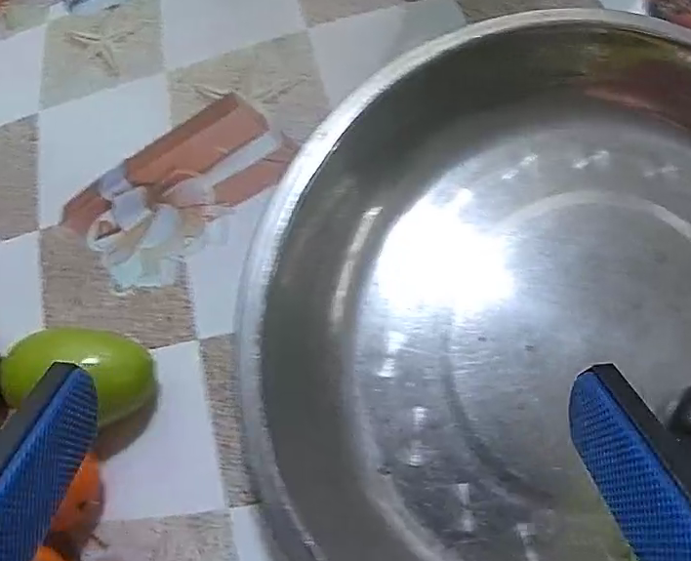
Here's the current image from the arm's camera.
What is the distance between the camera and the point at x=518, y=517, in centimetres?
18.1 centimetres.

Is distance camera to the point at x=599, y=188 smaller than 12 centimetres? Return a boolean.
False

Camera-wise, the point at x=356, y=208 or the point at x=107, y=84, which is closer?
The point at x=356, y=208.

